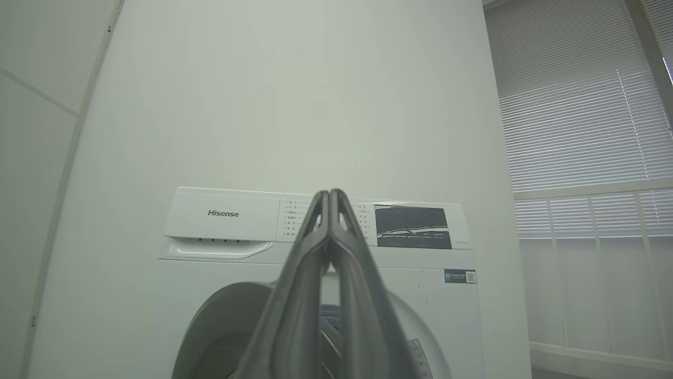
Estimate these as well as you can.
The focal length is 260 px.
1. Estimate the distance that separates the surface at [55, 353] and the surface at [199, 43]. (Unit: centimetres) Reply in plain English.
I'd say 127.2 cm.
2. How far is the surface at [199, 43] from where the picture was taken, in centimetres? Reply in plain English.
I'd say 106.8 cm.
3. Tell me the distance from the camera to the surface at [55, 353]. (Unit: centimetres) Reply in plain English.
Roughly 81.5 cm.
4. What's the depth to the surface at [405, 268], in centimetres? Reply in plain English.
It's roughly 49.9 cm from the lens.
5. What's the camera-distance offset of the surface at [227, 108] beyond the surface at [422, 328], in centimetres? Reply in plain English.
62.4 cm.
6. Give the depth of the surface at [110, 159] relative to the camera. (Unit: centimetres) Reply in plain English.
96.9 cm from the camera.
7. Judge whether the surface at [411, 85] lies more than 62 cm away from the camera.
Yep
